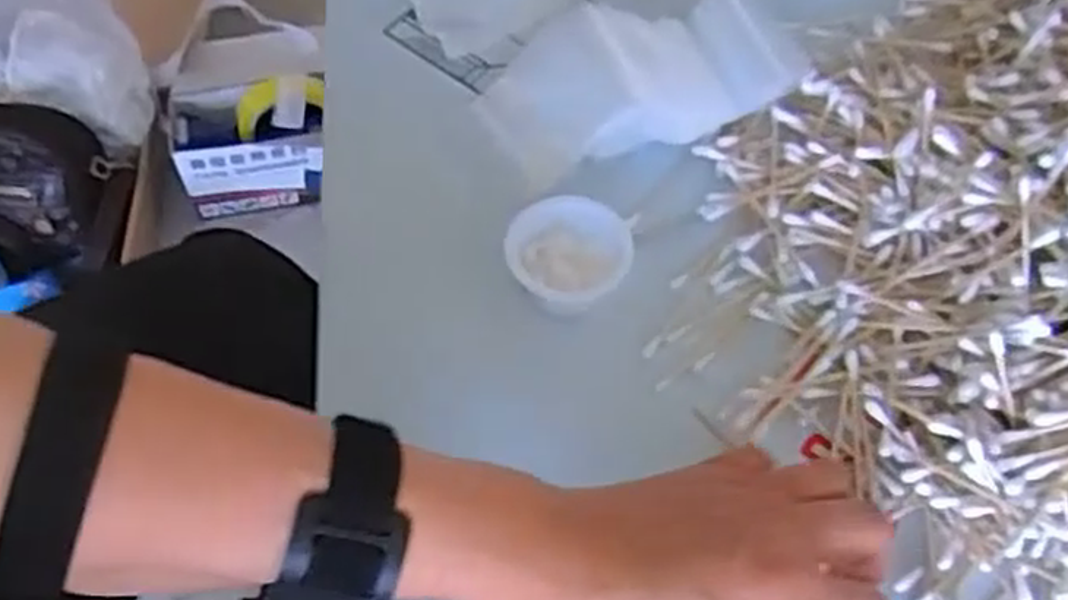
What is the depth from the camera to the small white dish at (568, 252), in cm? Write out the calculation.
Edges: (503, 252), (634, 252)
True size across the line of sight ≈ 5.9 cm
Size in the image = 634 - 503 = 131 px
Focal length ≈ 1050 px
Depth = focal length · true size / size in the image = 1050 · 5.9 / 131 = 47.3 cm
